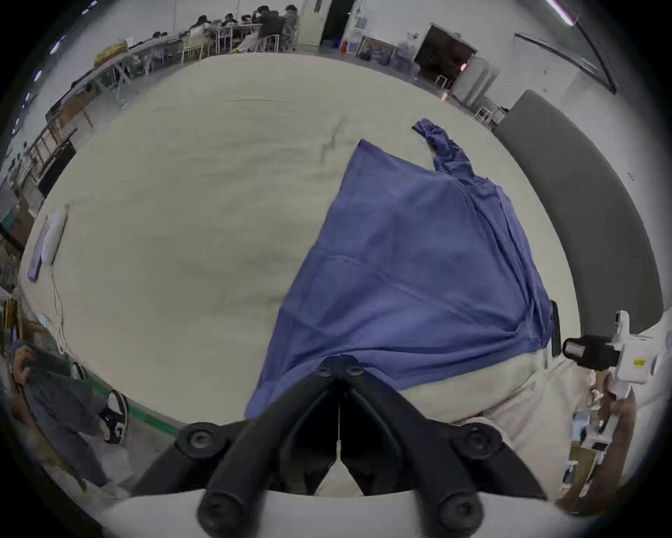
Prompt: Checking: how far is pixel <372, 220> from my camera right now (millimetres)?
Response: ~243 mm

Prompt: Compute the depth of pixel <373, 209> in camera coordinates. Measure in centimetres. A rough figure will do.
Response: ~25 cm

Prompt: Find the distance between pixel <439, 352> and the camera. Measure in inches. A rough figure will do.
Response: ~8 in

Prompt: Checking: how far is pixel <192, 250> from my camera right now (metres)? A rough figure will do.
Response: ~0.18 m

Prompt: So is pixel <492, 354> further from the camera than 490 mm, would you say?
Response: no

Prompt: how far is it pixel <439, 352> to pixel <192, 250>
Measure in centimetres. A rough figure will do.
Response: ~30 cm

